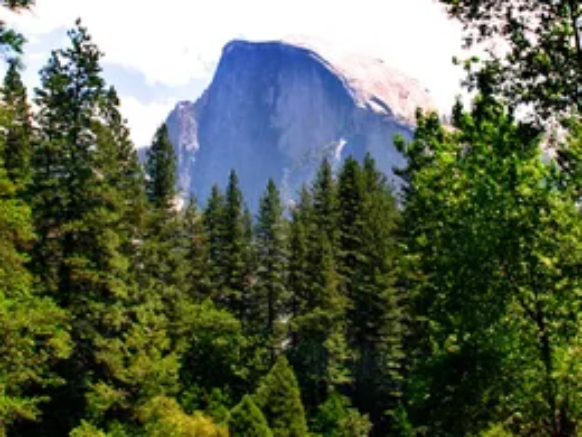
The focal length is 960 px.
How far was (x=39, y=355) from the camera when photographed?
23.0 meters

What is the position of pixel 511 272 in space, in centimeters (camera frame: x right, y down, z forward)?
(600, 145, 2631)

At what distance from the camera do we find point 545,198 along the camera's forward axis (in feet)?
85.7

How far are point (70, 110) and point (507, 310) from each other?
40.0 meters

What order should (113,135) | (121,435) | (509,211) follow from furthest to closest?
(113,135) → (121,435) → (509,211)

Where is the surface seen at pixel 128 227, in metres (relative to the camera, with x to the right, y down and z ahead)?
(-11.27, 0.59, 66.98)

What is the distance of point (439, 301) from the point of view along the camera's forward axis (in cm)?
3056

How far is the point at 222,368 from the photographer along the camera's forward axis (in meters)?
79.3

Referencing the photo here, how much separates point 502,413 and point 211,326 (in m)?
50.7

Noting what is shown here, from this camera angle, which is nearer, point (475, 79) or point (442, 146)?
point (475, 79)

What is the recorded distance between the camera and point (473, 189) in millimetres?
26719

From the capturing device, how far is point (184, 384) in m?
75.0

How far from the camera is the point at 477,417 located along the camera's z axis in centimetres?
3193

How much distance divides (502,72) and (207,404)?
5047 cm

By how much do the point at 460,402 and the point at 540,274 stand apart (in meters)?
6.98

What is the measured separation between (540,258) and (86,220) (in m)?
37.1

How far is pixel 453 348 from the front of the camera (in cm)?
2994

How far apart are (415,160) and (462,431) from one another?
1701 centimetres

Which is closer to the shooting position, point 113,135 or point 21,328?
point 21,328

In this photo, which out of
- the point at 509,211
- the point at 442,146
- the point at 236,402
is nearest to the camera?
the point at 509,211

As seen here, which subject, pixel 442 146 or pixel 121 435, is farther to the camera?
pixel 121 435

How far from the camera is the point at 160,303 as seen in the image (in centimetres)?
6573

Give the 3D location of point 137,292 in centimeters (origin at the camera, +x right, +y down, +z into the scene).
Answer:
(-969, 464, 6122)
